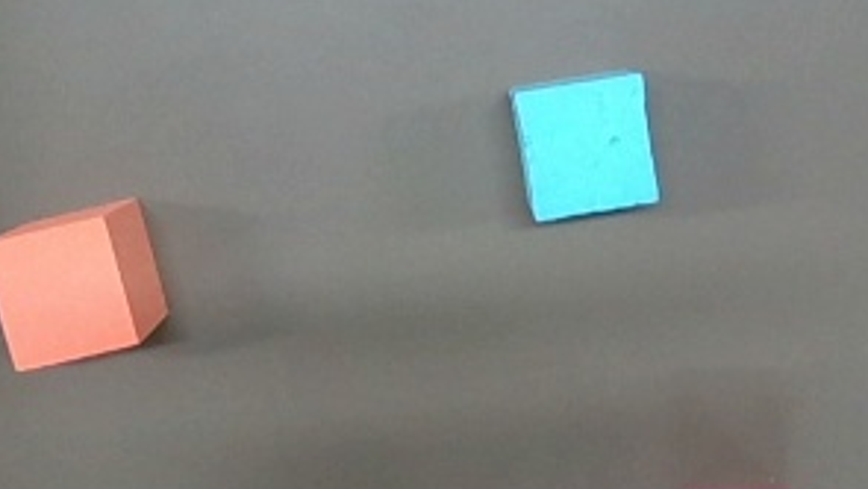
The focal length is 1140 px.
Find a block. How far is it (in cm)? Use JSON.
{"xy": [80, 296], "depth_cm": 52.3}
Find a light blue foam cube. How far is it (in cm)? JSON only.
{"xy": [584, 128], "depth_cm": 51.3}
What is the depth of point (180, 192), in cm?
57.7
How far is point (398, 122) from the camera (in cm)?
57.3
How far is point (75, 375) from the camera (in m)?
0.591
